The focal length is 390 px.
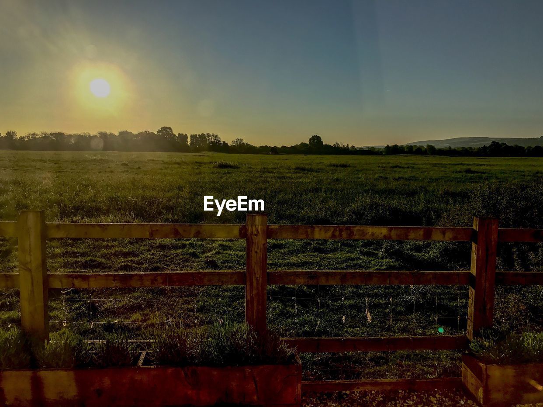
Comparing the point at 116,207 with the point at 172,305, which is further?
the point at 116,207

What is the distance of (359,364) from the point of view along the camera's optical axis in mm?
5526

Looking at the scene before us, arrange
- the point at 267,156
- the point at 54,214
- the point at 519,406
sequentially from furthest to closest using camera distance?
the point at 267,156 > the point at 54,214 > the point at 519,406

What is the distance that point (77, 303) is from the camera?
7.46 metres

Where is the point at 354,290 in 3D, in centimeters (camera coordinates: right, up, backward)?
(180, -189, -847)

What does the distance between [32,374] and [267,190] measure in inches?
826

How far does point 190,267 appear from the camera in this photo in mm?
10235

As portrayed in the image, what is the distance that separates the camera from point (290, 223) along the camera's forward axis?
1579cm

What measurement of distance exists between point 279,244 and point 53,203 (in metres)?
12.3

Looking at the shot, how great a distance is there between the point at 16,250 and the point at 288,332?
9253mm

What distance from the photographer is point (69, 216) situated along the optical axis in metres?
16.0

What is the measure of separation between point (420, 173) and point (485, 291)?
40.7 m

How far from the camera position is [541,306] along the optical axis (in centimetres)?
742

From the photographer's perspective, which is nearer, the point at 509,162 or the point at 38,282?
the point at 38,282

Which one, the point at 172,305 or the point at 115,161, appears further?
the point at 115,161

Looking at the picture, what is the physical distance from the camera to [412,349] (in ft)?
13.7

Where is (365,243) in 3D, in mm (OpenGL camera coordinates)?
(3118, -1306, -12855)

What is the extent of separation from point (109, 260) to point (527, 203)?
13.4 meters

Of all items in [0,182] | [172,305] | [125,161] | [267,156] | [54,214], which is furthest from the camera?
[267,156]

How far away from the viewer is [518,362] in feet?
12.4

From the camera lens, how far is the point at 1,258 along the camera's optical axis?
35.2 ft

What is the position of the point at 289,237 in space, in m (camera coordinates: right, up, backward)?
(0.19, -0.35, -4.01)

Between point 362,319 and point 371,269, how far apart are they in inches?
131
